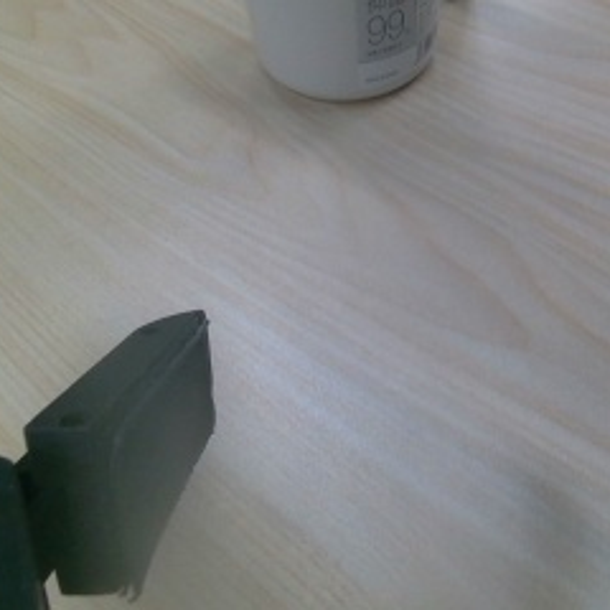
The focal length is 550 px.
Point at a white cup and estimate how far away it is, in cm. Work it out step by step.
Pixel: (344, 47)
Edge pixels: (260, 50), (430, 50)
Size in the image = 430 - 260 = 170 px
Physical size ≈ 6.1 cm
Distance from the camera = focal length · physical size / size in the image = 550 · 6.1 / 170 = 19.7 cm
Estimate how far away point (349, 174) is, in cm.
18.6
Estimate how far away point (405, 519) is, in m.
0.13
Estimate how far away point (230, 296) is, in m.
0.16
